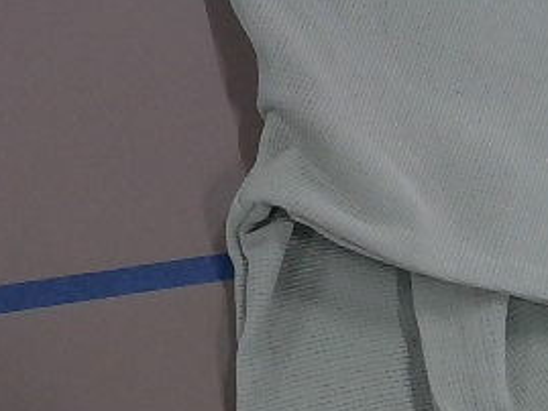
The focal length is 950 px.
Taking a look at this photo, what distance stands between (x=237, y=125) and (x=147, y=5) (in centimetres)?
6.1

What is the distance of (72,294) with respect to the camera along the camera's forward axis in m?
0.335

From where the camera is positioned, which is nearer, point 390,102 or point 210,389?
point 210,389

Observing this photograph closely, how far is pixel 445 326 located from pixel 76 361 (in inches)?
5.16

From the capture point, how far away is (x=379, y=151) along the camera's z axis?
36.1 cm

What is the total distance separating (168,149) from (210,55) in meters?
0.043

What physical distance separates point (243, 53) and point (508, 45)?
0.351 feet

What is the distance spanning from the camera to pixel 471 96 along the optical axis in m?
0.375

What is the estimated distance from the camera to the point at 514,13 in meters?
0.391

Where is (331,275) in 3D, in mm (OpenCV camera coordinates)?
(21, 26, 346)

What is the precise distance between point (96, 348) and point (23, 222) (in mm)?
53

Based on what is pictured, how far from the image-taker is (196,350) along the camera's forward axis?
332 mm

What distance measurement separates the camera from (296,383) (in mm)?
328

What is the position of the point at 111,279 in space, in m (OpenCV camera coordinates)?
(-0.058, 0.027, 0.338)

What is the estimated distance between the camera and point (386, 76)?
0.375m

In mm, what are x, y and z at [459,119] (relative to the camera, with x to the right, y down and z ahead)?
(73, -34, 372)

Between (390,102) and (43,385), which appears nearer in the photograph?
(43,385)

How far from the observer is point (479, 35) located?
1.266 feet

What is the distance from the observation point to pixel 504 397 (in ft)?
1.084

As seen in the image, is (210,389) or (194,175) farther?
(194,175)

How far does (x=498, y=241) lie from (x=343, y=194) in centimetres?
6.0
